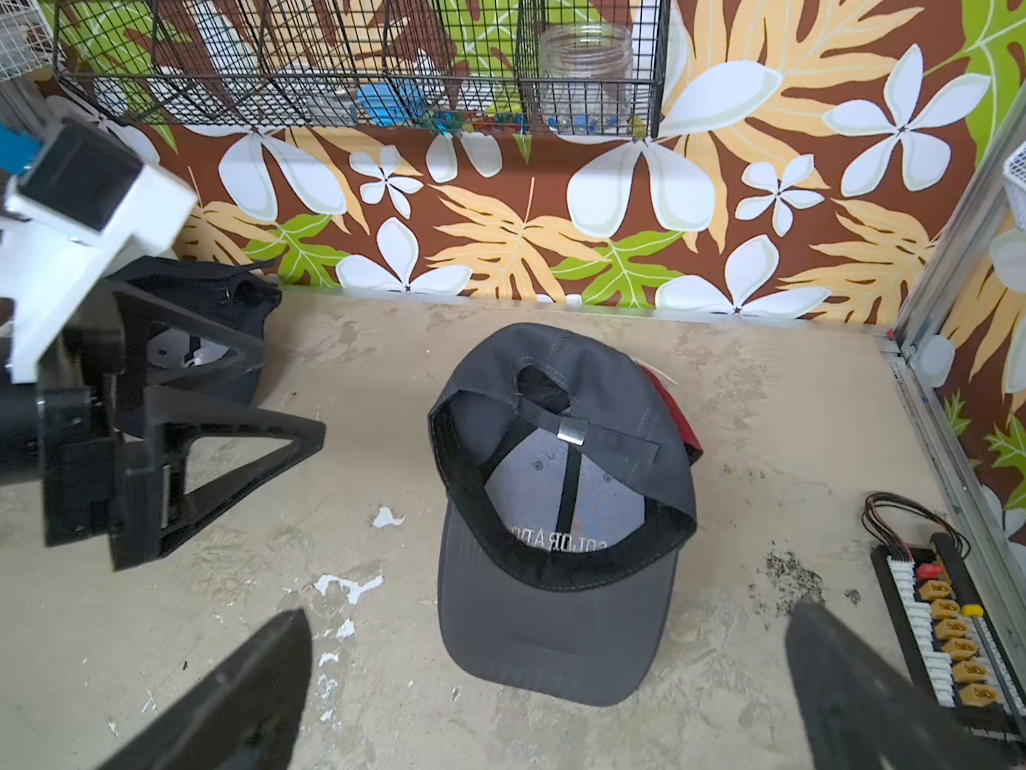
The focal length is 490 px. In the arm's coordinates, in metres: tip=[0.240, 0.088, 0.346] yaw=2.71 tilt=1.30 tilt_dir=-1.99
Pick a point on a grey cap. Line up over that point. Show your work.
Grey cap: at (557, 537)
Going straight down, the gripper lands: below the image
Error right in the image ~ -0.009 m
Error up in the image ~ 0.170 m
Image right, in the arm's axes = (cos(yaw), sin(yaw)) = (cos(2.71), sin(2.71)) = (-0.908, 0.418)
Image up, in the arm's axes = (-sin(yaw), cos(yaw)) = (-0.418, -0.908)
Move = error right * image right + error up * image up = -0.009 * (-0.908, 0.418) + 0.170 * (-0.418, -0.908) = (-0.063, -0.158) m
Target = tip + move = (0.240, 0.088) + (-0.063, -0.158) = (0.177, -0.070) m
Length of the move = sqrt((-0.063)**2 + (-0.158)**2) = 0.170 m
Lined up to begin with (within 0.02 m)? 0.170 >= 0.02, so no
